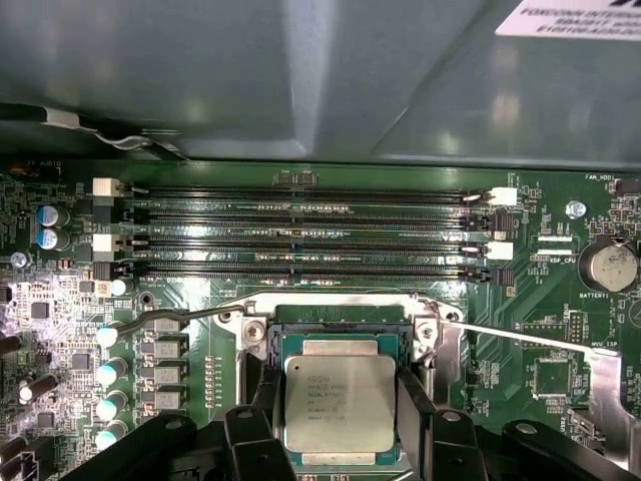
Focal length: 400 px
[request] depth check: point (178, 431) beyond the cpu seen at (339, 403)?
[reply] No
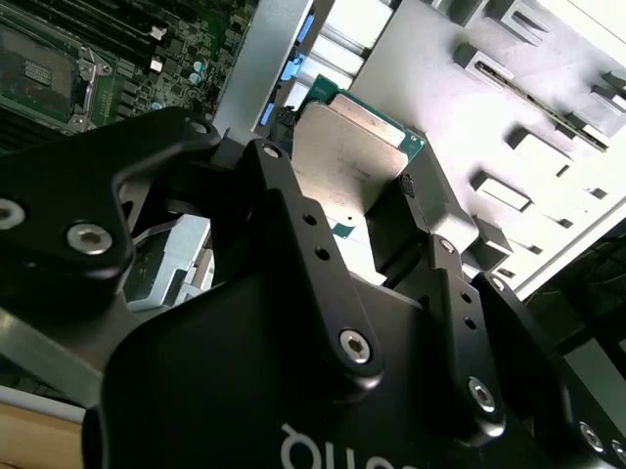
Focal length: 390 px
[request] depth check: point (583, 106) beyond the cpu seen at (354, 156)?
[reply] Yes
